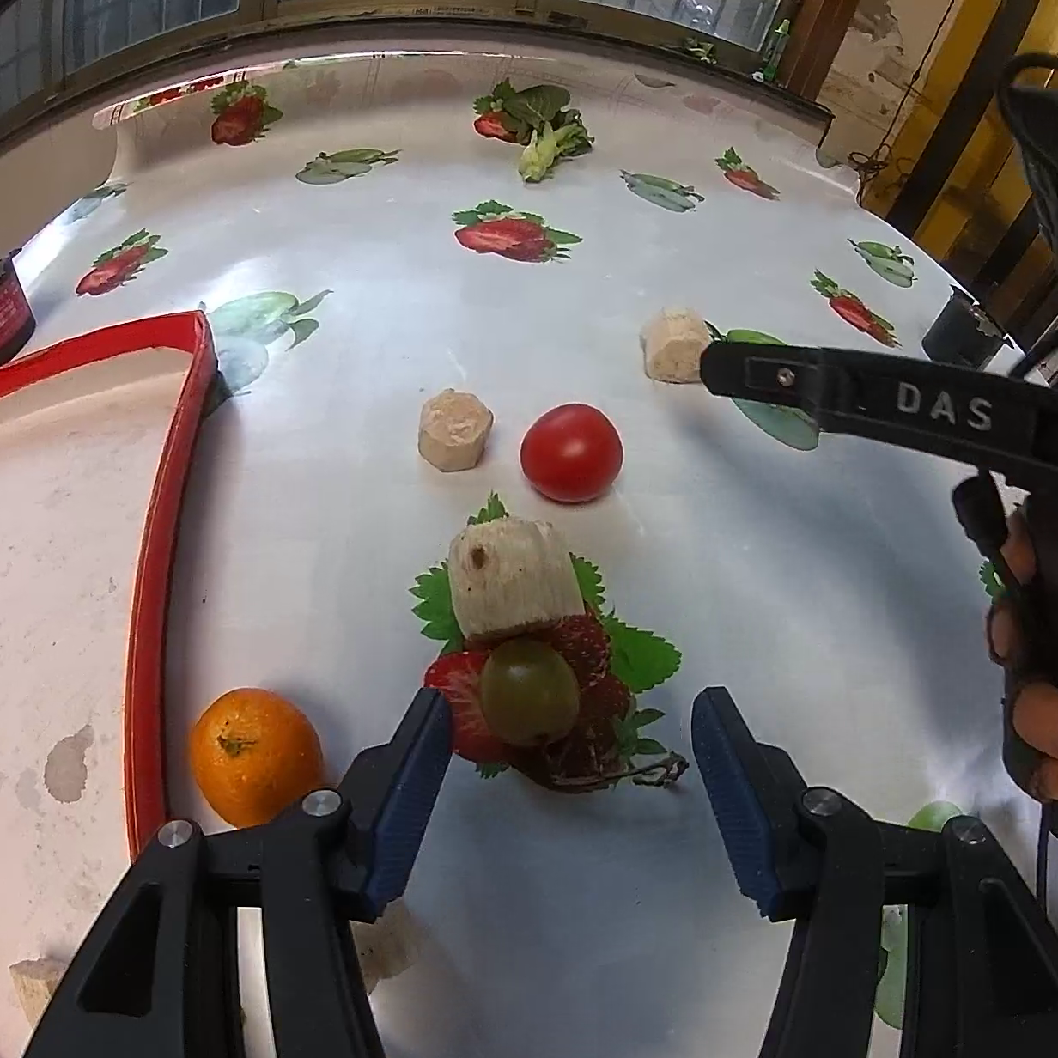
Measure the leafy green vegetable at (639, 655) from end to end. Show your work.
Real size ≈ 2.7 cm
Endpoints: (602, 618), (664, 680)
Size in pixels = √((664 − 602)² + (680 − 618)²) = 88 px
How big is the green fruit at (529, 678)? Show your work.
Real size ≈ 2.7 cm
Endpoints: (529, 639), (529, 746)
Size in pixels = 746 − 639 = 107 px
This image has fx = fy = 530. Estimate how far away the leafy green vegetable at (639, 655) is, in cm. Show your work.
Distance = focal length × real size / size in pixels = 530 × 2.7 / 88 = 16.3 cm
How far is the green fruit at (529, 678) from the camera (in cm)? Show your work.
Distance = focal length × real size / size in pixels = 530 × 2.7 / 107 = 13.4 cm
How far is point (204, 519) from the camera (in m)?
0.148
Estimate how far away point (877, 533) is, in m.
0.212
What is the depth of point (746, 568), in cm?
18.4
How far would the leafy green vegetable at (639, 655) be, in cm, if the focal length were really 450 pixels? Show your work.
Distance = focal length × real size / size in pixels = 450 × 2.7 / 88 = 13.8 cm
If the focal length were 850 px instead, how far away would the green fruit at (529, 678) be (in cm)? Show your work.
Distance = focal length × real size / size in pixels = 850 × 2.7 / 107 = 21.4 cm
